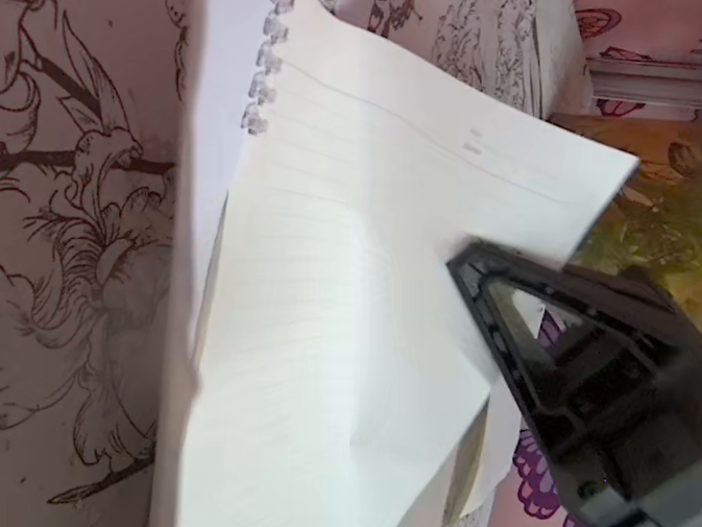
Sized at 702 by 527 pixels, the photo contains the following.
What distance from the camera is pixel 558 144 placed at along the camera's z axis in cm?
33.4

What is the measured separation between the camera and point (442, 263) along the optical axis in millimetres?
336

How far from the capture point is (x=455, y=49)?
412 millimetres

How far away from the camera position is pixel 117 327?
0.20 metres

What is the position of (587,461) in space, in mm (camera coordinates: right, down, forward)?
(80, 65, 294)

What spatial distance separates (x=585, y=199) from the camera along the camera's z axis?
338 mm

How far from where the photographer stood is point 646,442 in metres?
0.29

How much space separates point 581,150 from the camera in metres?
0.33

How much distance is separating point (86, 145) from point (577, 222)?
23.7 cm

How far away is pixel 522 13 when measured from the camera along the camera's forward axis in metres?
0.52

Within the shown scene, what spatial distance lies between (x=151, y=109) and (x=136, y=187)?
2.1 centimetres

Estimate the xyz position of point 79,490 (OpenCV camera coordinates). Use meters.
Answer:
(-0.079, 0.063, 0.199)

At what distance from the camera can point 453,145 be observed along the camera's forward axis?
341 mm

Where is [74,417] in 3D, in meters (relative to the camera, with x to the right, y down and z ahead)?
(-0.078, 0.041, 0.190)
